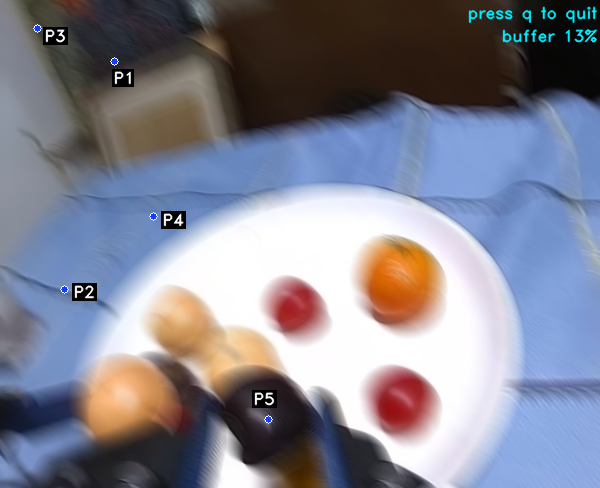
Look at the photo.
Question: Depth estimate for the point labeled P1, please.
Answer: 132.5 cm

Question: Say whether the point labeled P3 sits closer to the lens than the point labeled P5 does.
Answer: No

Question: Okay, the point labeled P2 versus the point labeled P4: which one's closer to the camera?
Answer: The point labeled P2

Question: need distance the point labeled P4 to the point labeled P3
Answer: 137.7 cm

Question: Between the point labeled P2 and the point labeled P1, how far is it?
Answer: 132.8 cm

